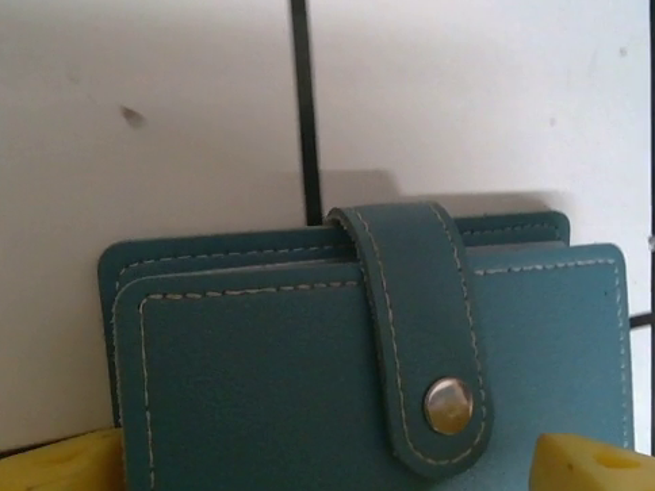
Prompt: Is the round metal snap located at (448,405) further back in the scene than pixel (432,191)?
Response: No

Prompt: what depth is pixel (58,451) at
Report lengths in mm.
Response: 80 mm

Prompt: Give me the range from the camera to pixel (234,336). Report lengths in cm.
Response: 7.7 cm

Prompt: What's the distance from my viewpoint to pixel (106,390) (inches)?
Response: 3.7 in

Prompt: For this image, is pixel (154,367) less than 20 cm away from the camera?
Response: Yes

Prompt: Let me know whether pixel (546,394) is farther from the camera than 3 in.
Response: Yes

